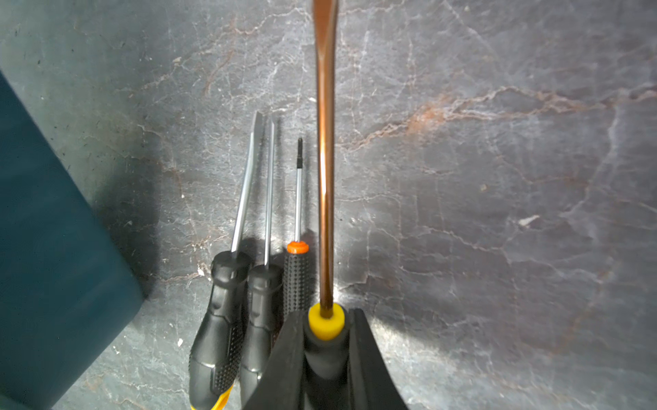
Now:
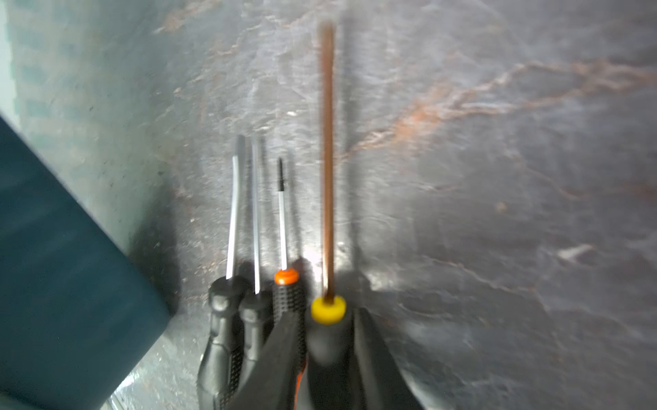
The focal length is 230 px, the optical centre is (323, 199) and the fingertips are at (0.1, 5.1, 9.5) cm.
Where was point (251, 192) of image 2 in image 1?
[261, 170]
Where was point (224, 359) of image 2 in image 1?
[224, 331]
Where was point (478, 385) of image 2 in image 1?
[458, 325]
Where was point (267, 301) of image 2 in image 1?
[277, 271]
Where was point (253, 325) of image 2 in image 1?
[262, 294]
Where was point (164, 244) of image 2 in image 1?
[139, 222]
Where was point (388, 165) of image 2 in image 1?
[400, 152]
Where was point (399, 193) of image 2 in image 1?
[408, 176]
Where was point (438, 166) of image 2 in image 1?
[440, 155]
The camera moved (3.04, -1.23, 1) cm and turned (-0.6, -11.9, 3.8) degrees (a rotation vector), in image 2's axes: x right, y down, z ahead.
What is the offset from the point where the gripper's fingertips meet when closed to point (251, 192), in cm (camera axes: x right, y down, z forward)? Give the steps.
In image 1: (261, 170)
Lens distortion: small
Corrected for the turn = (261, 170) rotated by (0.6, 11.9, -3.8) degrees = (308, 171)
Disparity in x = 308 - 251 = 57 px
Pixels from centre = 308 - 323 = -15 px
Depth = (focal length * move right - pixels from centre * move ahead) / disparity = (230 * 3.04 - (-15) * 1) / 57 = (699.2 - (-15)) / 57 = 714.2 / 57 = 12.5 cm
Right of the camera = (x - centre x) * depth / focal length = (251 - 323) * 12.5 / 230 = -3.9 cm
Down from the camera = (y - centre y) * depth / focal length = (192 - 199) * 12.5 / 230 = -0.4 cm
From the fingertips = (right, down, depth) - fingertips = (-3.9, -0.4, 12.5) - (0.1, 5.1, 9.5) = (-4.0, -5.5, 3.0) cm
Between the fingers? no
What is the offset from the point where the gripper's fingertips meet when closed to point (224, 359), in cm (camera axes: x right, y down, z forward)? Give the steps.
In image 1: (224, 331)
Lens distortion: small
Corrected for the turn = (224, 331) rotated by (0.6, 11.9, -3.8) degrees = (285, 324)
Disparity in x = 285 - 224 = 61 px
Pixels from centre = 285 - 323 = -38 px
Depth = (focal length * move right - pixels from centre * move ahead) / disparity = (230 * 3.04 - (-38) * 1) / 61 = (699.2 - (-38)) / 61 = 737.2 / 61 = 12.1 cm
Right of the camera: about -5.2 cm
Down from the camera: about 7.9 cm
From the fingertips = (right, down, depth) - fingertips = (-5.2, 7.9, 12.1) - (0.1, 5.1, 9.5) = (-5.3, 2.8, 2.6) cm
Between the fingers? no
